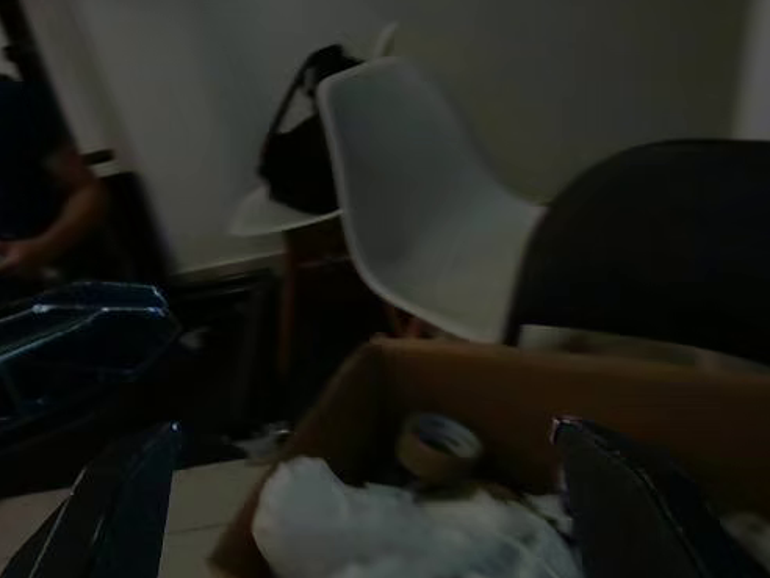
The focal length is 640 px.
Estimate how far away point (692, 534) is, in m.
0.07
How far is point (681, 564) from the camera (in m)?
0.07
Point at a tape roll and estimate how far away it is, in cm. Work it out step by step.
Location: (438, 450)
Endpoints: (401, 434), (473, 469)
Span in pixels = sqrt((473 - 401)**2 + (469 - 434)**2) = 80 px
Real span ~ 7.2 cm
Depth = focal length * real span / span in pixels = 640 * 7.2 / 80 = 57.6 cm
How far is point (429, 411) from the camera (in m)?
0.61
